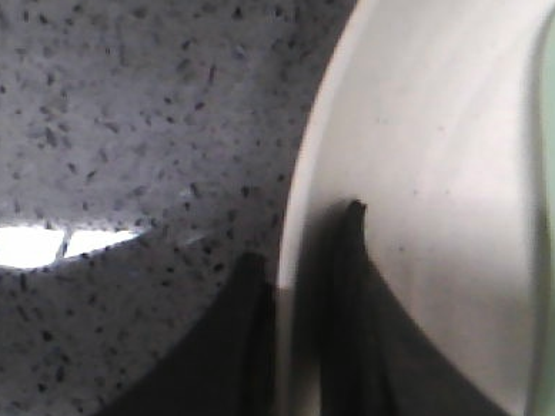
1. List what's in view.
Pale plate or dish, light green object, speckled surface, blurry dark shape
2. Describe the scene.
A pale, curved-rimmed object that looks like a plate or dish fills much of the right side, with a strip of light green at the far right edge. It rests on a grey speckled surface with a bright reflection on the left. A blurry dark shape, probably part of the gripper or its shadow, covers the bottom middle.
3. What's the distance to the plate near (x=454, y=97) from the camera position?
Roughly 0.141 m
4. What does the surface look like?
It is a grey surface with dark speckles, a bit like granite.
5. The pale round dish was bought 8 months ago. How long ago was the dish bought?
The dish was bought 8 months ago.
